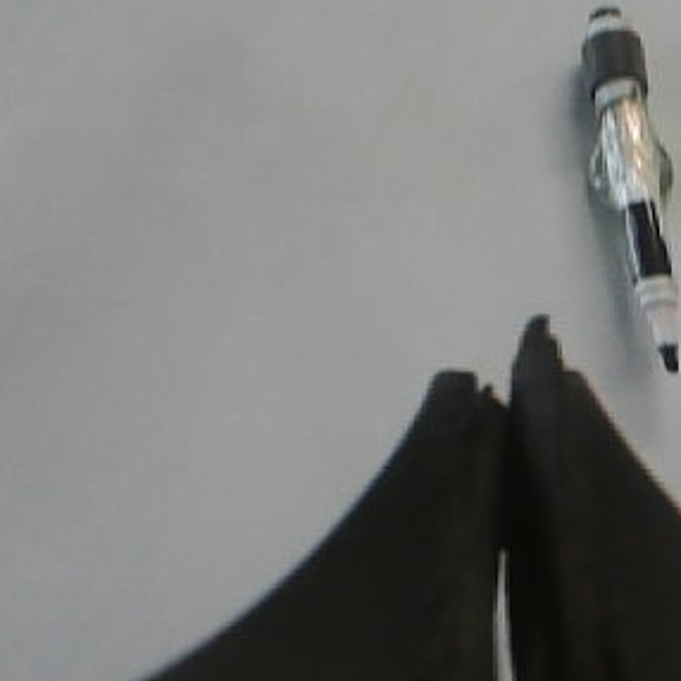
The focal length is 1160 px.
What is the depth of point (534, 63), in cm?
45.7
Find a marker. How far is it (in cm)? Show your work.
Position in the image: (632, 163)
Opposite edges: (599, 192), (668, 188)
Apparent span = √((668 - 599)² + (192 - 188)²) = 69 px
True span ≈ 2.5 cm
Distance = focal length × true span / apparent span = 1160 × 2.5 / 69 = 42.0 cm
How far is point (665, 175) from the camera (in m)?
0.427
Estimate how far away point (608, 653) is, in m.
0.073
